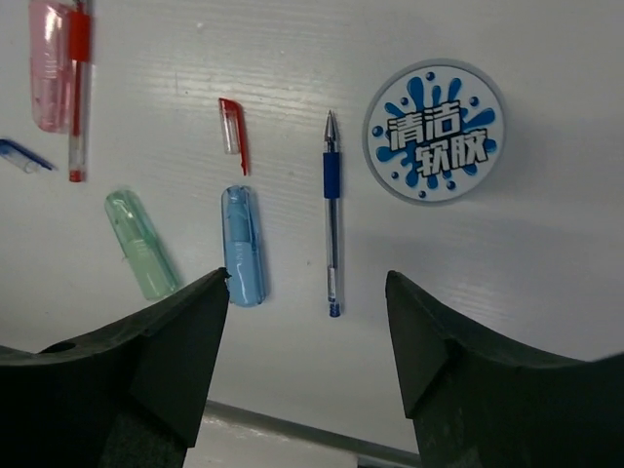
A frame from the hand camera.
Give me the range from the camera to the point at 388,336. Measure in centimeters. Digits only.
26.8
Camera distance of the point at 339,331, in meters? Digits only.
0.274
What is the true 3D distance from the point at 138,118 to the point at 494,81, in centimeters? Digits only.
22.9
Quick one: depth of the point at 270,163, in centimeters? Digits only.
25.2
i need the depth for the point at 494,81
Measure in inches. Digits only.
8.5
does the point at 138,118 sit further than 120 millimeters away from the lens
yes
